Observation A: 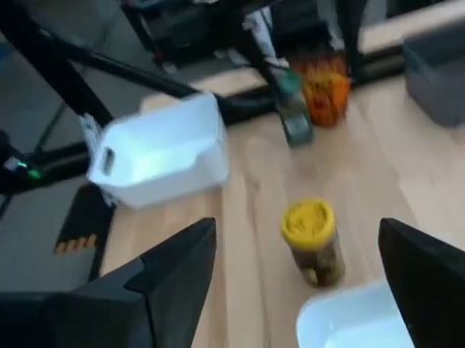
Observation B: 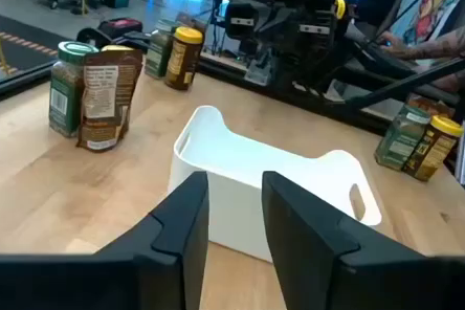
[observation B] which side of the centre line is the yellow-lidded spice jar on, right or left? right
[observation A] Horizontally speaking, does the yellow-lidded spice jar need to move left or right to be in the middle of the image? left
